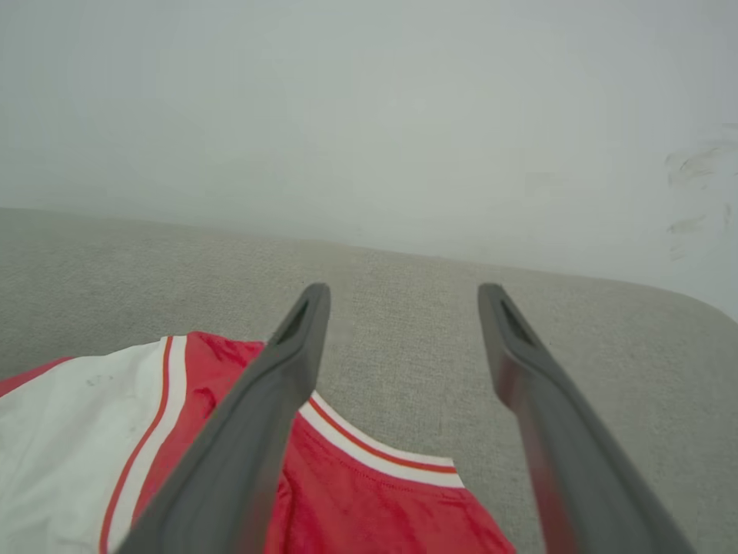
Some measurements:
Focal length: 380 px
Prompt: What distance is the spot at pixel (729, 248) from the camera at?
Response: I'd say 49.7 centimeters.

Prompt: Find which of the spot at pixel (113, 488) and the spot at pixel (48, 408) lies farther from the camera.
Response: The spot at pixel (48, 408) is farther.

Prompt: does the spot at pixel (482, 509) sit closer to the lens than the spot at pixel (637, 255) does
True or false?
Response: True

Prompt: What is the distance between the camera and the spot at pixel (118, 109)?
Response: Around 60.7 centimeters.

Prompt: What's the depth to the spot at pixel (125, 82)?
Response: Around 58.3 centimeters.

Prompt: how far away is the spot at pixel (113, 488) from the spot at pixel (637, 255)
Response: Estimated: 64.3 centimeters.

